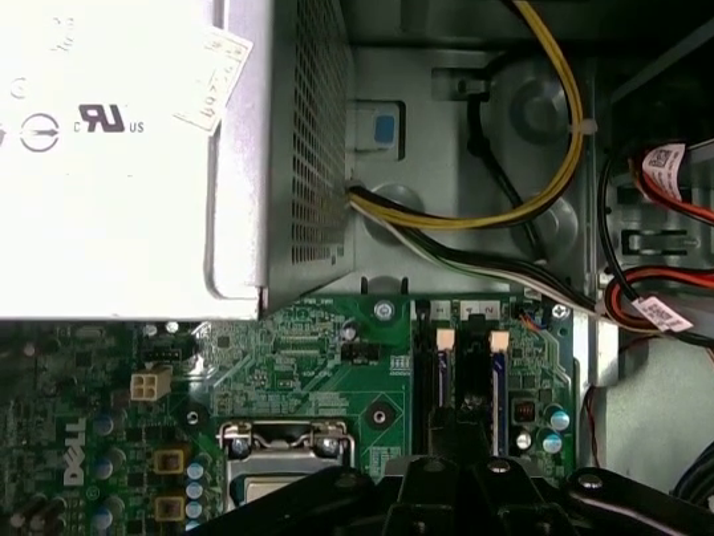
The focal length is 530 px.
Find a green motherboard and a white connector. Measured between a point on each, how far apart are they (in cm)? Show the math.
Green motherboard: pixel (146, 429), depth ~ 21.0 cm
White connector: pixel (149, 384), depth ~ 20.2 cm
Offset in the image plane ~ 2.2 cm
Depth offset = 21.0 - 20.2 = 0.8 cm
Distance = sqrt(offset in the image plane**2 + depth offset**2) = sqrt(2.2**2 + 0.8**2) = 2.3 cm
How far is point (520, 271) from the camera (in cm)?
21.7
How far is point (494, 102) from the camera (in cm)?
23.5
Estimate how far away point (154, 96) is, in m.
0.08
